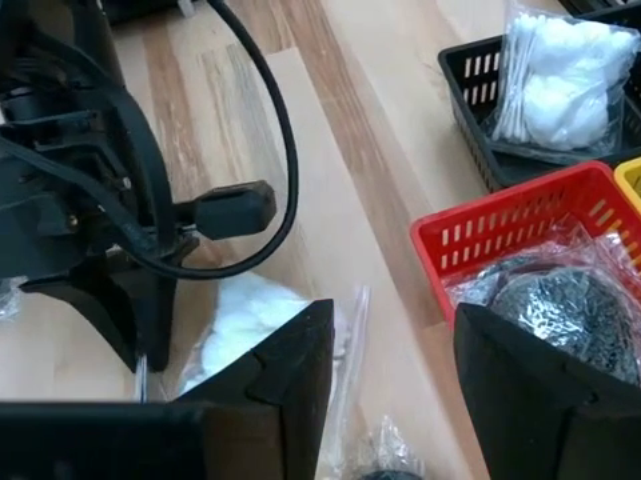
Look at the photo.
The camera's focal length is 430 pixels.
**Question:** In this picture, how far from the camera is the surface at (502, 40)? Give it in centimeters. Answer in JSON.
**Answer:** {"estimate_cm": 26.2}

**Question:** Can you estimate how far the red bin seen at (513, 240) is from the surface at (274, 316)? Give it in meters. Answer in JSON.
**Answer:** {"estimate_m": 0.148}

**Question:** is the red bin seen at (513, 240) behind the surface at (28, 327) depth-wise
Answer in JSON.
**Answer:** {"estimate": false}

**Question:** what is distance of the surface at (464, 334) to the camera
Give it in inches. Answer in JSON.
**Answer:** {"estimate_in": 3.7}

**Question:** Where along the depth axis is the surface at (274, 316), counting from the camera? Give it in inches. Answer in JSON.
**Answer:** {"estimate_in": 9.7}

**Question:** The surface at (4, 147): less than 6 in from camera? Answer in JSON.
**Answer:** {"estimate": false}

